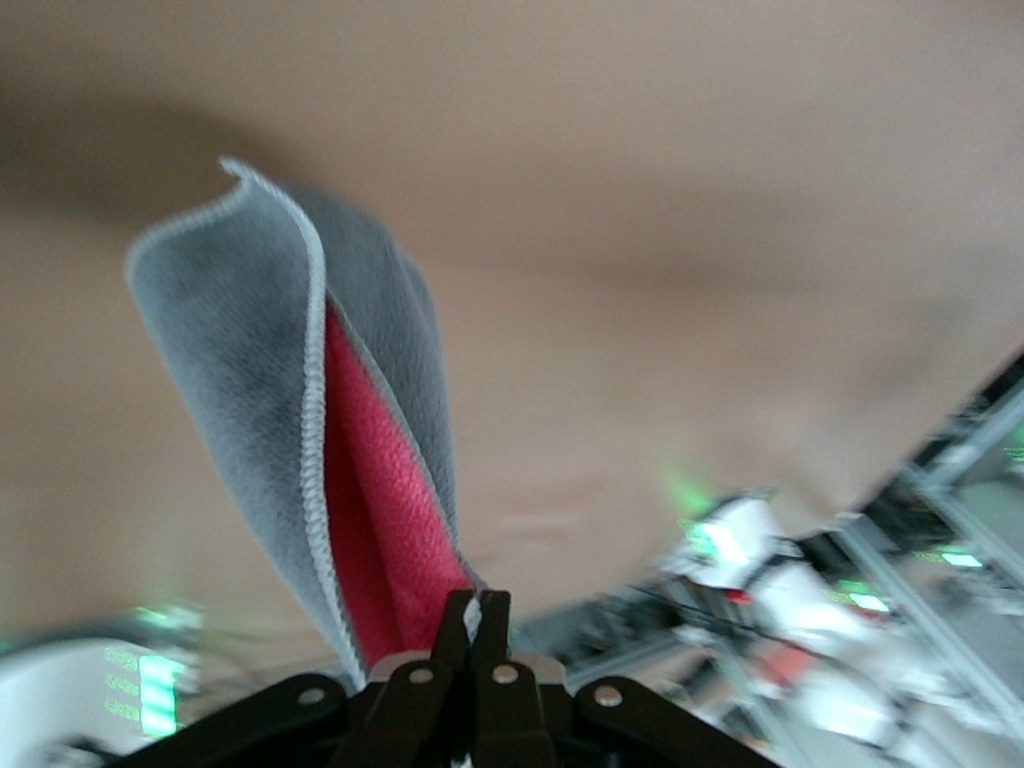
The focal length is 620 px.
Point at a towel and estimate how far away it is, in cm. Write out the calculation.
Location: (290, 319)
Opposite edges: (215, 461), (440, 349)
Apparent size = sqrt((440 - 215)^2 + (461 - 349)^2) = 251 px
Actual size: about 10.2 cm
Distance = focal length * actual size / apparent size = 620 * 10.2 / 251 = 25.2 cm
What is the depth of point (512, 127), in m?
0.43
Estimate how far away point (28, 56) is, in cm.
29.2
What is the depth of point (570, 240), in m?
0.53
